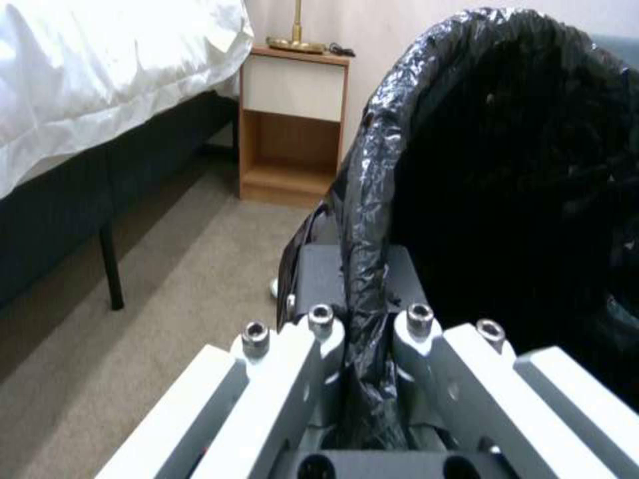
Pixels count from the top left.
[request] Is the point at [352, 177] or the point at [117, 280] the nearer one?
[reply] the point at [352, 177]
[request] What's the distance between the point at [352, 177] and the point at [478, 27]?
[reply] 75 millimetres
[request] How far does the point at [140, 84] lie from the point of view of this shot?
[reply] 650 millimetres
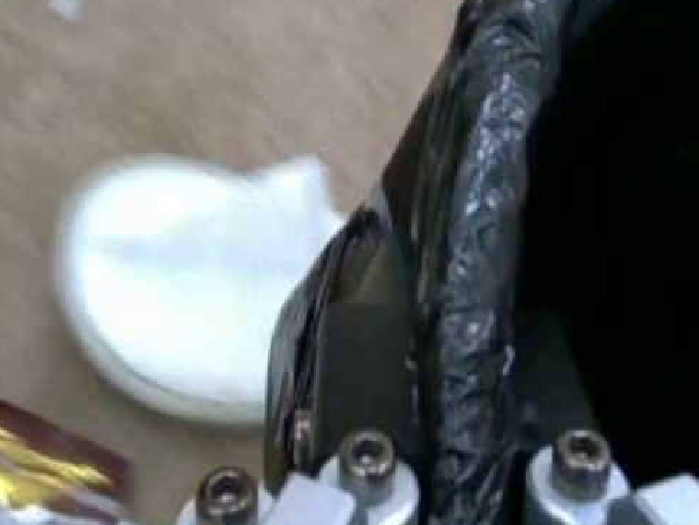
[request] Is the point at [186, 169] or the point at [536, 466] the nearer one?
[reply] the point at [536, 466]
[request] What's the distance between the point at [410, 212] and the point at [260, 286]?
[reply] 259 millimetres
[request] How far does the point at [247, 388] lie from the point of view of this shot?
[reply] 364 millimetres
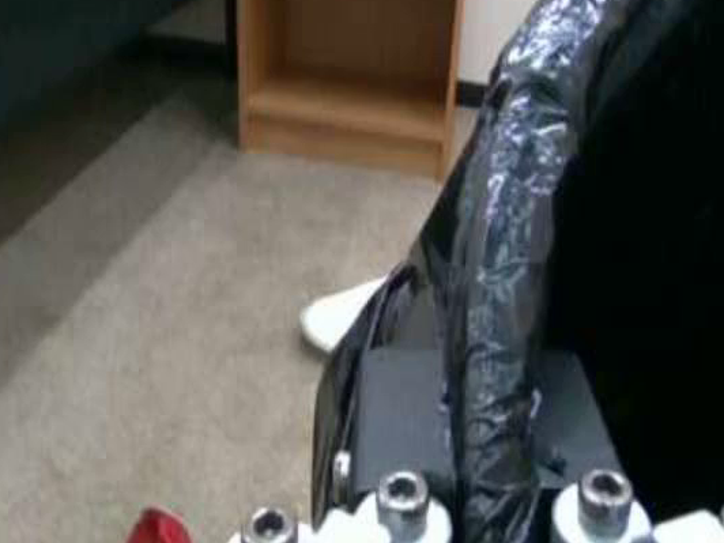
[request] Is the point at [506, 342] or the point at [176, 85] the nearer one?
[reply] the point at [506, 342]
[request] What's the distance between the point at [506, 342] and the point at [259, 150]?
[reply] 1219 millimetres
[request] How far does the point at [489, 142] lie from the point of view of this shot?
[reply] 108 millimetres
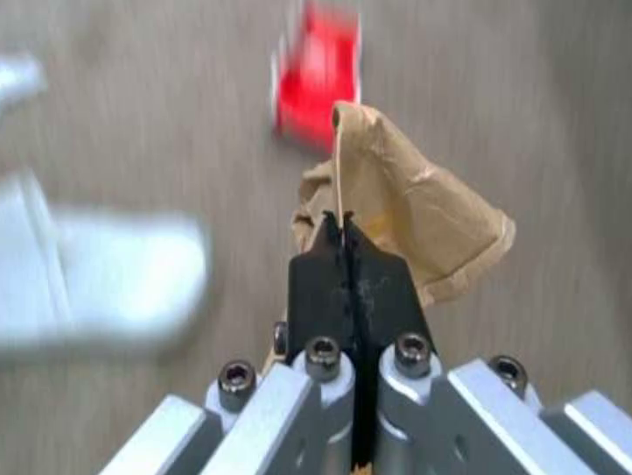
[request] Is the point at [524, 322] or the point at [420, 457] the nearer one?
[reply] the point at [420, 457]
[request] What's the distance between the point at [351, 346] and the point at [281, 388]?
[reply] 25 millimetres
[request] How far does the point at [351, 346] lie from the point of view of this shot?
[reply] 99 millimetres
